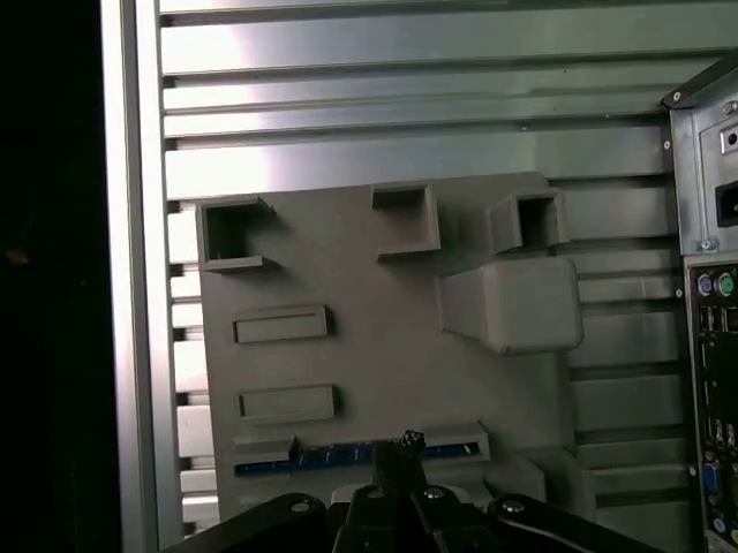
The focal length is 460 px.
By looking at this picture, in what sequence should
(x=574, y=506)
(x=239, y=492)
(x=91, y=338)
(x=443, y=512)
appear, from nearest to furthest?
(x=443, y=512), (x=574, y=506), (x=239, y=492), (x=91, y=338)

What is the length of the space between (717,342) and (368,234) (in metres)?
0.206

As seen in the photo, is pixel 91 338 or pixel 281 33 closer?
pixel 281 33

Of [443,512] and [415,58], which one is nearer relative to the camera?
[443,512]

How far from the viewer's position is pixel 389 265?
27.5 centimetres

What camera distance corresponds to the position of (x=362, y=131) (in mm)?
286

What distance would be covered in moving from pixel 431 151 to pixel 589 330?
149mm

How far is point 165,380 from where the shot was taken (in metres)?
0.279

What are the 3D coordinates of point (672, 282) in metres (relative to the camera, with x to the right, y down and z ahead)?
(0.192, 0.000, 0.285)

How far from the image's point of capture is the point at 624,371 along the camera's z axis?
11.22 inches

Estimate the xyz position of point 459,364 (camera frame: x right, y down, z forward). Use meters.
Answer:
(0.055, 0.049, 0.275)

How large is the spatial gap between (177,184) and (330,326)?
0.131m

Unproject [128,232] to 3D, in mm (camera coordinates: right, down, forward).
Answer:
(-148, -31, 282)

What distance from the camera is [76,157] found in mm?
1071

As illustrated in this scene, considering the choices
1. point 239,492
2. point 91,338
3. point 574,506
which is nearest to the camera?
point 574,506

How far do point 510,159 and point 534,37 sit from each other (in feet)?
0.266

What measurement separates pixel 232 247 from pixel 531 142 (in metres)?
0.195

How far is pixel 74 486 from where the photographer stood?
1.044 metres

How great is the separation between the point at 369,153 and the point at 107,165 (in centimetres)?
16.4

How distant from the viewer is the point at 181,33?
0.287 metres

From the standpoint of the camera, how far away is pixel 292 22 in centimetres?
28.7

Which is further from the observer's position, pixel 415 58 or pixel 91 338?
pixel 91 338

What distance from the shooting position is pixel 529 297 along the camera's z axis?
13.9cm
